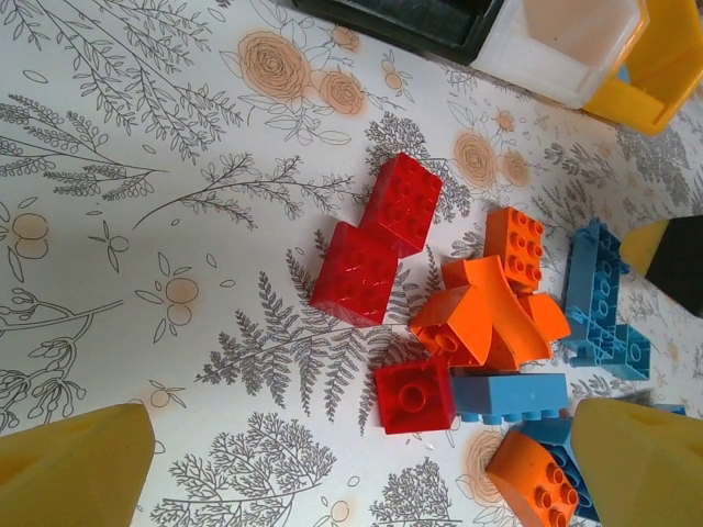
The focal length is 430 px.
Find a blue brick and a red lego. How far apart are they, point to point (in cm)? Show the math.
Blue brick: at (511, 397), depth ≈ 22.1 cm
Red lego: at (399, 214), depth ≈ 22.2 cm
Offset in the image plane ≈ 11.1 cm
Depth offset = 22.2 - 22.1 = 0.1 cm
Straight-line distance = sqrt(offset in the image plane^2 + depth offset^2) = sqrt(11.1^2 + 0.1^2) = 11.1 cm
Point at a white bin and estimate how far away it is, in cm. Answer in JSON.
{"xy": [550, 30], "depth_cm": 33.4}
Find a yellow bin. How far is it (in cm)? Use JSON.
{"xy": [665, 60], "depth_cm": 38.3}
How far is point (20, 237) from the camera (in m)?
0.154
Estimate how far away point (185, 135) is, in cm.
19.4
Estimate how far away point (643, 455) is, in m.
0.073
